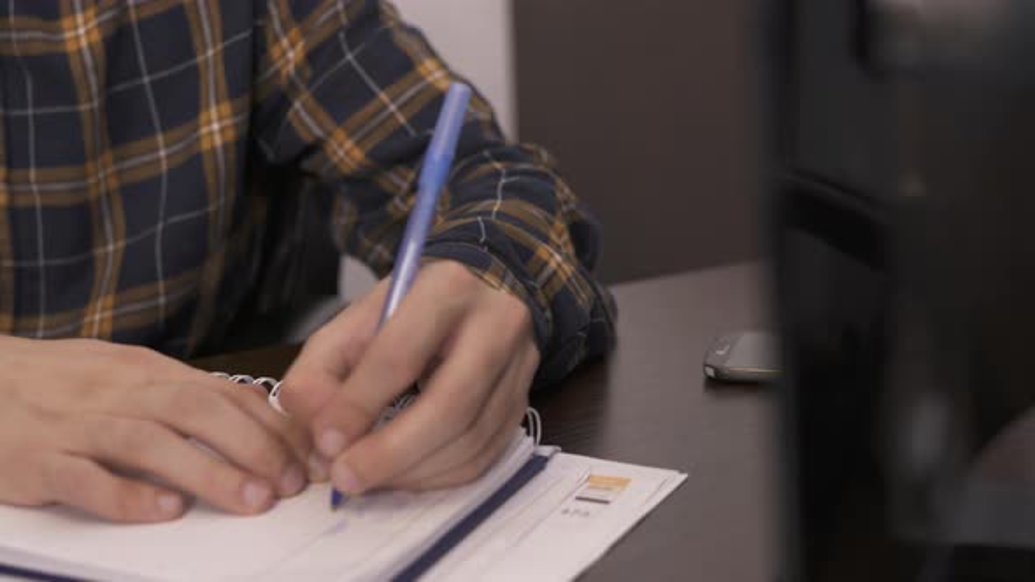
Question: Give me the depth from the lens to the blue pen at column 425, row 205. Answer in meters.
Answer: 0.555 m

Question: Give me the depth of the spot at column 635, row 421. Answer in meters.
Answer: 0.637 m

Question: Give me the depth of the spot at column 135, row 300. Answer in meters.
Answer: 0.816 m

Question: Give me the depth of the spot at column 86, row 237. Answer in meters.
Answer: 0.805 m

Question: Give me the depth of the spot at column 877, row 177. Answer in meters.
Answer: 0.371 m

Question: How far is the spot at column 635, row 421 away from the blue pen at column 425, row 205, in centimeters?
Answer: 13.1 cm

